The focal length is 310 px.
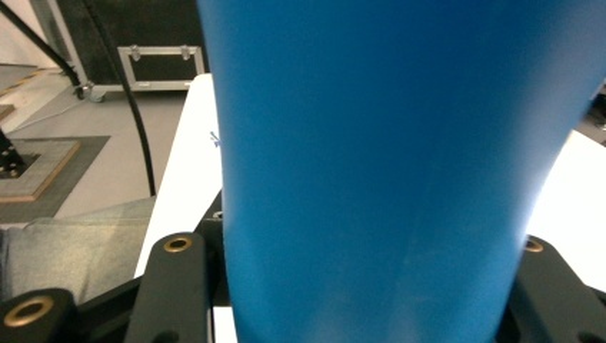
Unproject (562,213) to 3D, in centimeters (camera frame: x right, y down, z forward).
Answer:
(25.1, 4.1, 29.8)

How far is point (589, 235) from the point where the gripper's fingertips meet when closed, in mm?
302

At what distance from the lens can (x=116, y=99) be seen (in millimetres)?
1953

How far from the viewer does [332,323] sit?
0.059 metres

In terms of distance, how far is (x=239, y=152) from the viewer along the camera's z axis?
0.053 metres

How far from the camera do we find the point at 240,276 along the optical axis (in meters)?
0.067

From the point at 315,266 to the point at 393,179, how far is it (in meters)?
0.021

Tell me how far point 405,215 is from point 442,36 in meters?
0.025

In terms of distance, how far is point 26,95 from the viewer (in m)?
1.956

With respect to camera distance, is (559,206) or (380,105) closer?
(380,105)

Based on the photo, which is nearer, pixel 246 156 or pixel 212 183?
pixel 246 156

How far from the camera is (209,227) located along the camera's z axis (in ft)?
0.285

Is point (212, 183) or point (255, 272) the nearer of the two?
point (255, 272)

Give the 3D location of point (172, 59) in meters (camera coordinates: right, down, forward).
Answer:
(-0.761, -0.653, 1.807)

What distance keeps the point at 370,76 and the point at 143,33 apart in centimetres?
204.2

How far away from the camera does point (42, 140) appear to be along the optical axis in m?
1.512

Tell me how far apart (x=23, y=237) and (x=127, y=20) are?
5.598ft

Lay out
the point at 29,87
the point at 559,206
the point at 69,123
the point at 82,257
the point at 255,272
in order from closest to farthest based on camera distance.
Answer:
the point at 255,272 → the point at 559,206 → the point at 82,257 → the point at 69,123 → the point at 29,87

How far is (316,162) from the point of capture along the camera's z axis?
0.149 feet

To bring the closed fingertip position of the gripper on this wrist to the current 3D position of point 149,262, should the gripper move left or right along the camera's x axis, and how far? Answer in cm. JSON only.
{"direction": "left", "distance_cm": 4.4}

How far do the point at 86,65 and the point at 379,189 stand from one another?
7.287ft

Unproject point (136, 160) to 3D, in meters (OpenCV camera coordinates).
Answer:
(-0.771, -0.047, 1.437)

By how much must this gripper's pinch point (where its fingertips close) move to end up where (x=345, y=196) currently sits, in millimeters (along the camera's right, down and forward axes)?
(-2, -3, -66)

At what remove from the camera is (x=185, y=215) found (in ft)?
0.926

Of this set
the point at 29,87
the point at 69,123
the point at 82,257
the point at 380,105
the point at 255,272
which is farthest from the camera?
the point at 29,87

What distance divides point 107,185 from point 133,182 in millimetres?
101

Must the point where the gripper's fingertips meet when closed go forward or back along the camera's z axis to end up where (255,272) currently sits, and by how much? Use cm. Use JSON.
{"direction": "back", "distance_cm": 5.0}
